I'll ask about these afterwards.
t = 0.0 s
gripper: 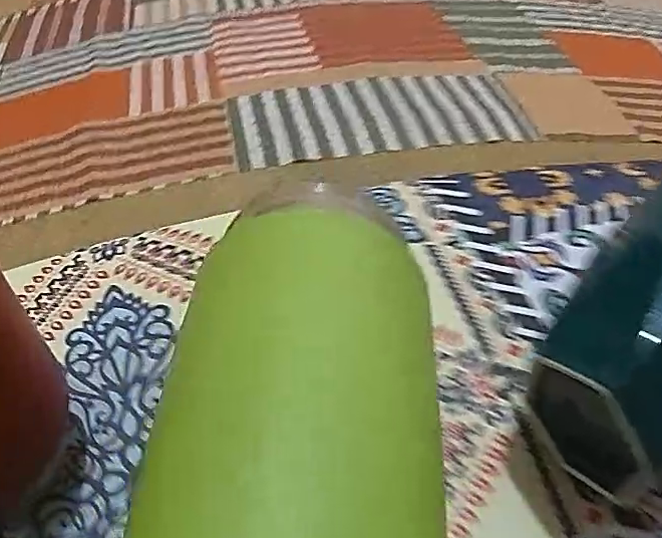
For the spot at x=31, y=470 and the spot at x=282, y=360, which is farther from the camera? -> Farther: the spot at x=31, y=470
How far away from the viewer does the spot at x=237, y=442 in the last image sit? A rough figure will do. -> About 10 cm from the camera.
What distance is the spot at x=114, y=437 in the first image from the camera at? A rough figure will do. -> About 17 cm from the camera.
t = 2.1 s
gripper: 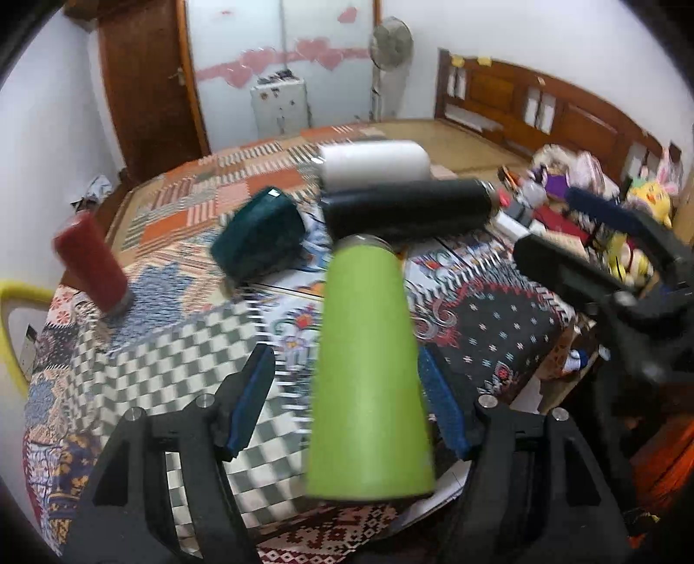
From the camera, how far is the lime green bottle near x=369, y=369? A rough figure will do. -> Close to 12 cm.
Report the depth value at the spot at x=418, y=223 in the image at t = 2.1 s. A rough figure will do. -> It's 26 cm away.
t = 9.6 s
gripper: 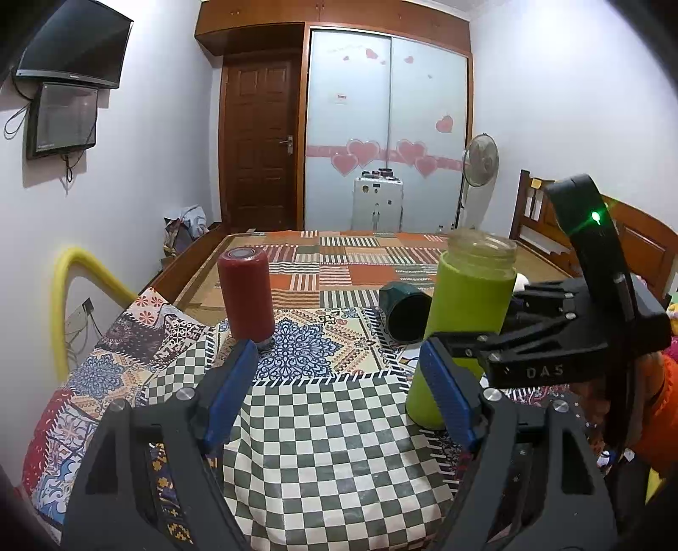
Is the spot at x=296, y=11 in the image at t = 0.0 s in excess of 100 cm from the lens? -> No.
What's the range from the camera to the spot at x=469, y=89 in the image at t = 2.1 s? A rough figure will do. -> The depth is 114 cm.
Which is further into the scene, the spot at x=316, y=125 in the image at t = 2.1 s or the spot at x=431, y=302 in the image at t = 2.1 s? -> The spot at x=316, y=125 in the image at t = 2.1 s lies farther out.
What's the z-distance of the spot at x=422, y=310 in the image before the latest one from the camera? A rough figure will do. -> 22 cm, roughly.
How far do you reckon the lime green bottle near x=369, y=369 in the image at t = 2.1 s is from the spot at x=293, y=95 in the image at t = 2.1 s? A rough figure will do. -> I'd say 180 cm.
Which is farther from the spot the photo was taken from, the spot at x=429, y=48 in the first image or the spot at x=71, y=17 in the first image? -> The spot at x=71, y=17 in the first image lies farther out.
